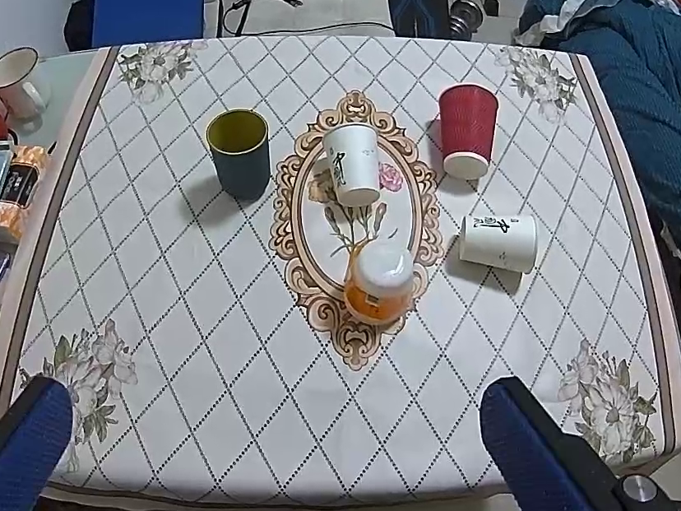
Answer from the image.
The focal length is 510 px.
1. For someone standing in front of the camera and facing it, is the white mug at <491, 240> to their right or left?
left
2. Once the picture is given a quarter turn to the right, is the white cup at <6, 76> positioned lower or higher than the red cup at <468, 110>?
higher
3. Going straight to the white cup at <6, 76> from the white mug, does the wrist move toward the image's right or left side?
left
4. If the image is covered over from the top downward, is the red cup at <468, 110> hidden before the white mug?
yes
